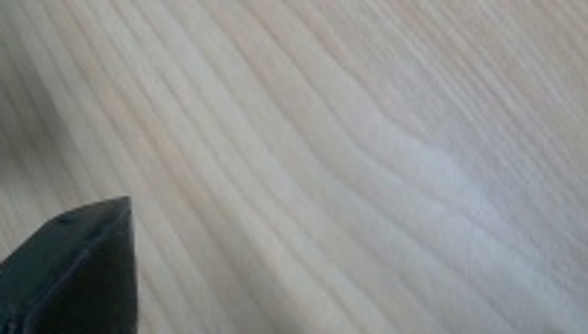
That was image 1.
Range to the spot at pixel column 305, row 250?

5.2 in.

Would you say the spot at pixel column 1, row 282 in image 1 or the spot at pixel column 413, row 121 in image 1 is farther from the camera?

Farther: the spot at pixel column 413, row 121 in image 1

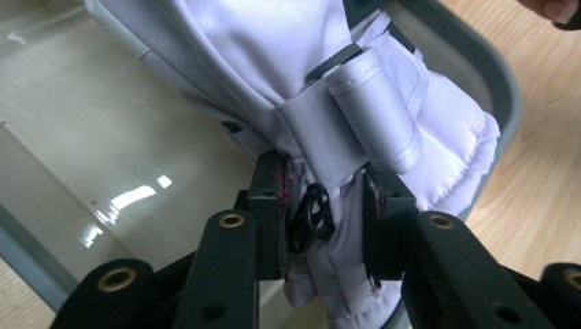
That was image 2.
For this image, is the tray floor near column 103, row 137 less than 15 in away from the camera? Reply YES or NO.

YES

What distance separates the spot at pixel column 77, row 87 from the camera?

Approximately 7.2 in.

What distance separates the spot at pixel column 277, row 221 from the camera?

I'd estimate 3.0 in.

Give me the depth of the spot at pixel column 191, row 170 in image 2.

7.0 in.

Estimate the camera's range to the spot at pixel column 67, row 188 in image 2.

About 6.3 in from the camera.

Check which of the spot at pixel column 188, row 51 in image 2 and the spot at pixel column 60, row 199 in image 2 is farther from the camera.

The spot at pixel column 60, row 199 in image 2.

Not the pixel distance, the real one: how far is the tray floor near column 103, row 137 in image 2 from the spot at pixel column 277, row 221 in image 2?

I'd say 5.8 in.

